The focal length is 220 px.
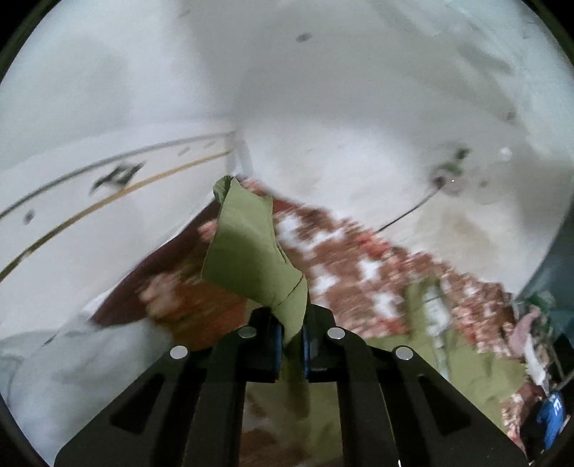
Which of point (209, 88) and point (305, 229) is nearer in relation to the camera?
point (209, 88)

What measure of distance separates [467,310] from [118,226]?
1.40 meters

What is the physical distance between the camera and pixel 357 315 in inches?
23.99

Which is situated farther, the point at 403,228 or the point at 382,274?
the point at 403,228

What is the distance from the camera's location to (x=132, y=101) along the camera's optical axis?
31.8cm

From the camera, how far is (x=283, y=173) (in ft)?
3.10

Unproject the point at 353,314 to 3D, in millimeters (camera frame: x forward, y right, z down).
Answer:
(608, 183, 223)

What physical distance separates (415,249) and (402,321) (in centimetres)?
46.9

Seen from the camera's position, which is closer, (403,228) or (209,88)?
(209,88)

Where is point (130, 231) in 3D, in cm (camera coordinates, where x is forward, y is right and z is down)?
(43.3, -38.9, -1.7)

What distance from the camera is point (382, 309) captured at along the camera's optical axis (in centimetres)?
66.7

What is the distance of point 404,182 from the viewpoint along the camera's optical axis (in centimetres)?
84.8

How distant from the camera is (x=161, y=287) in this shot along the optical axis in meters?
0.43

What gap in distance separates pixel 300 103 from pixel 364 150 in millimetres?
326

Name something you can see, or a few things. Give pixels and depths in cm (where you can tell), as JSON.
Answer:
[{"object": "green sleeve", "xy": [248, 252]}, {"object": "pale grey-white blanket", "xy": [72, 363]}, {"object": "white wall", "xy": [359, 108], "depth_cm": 74.4}]

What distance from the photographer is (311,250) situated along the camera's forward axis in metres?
0.78

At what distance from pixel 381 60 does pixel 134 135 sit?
881mm

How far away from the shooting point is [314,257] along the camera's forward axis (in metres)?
0.76
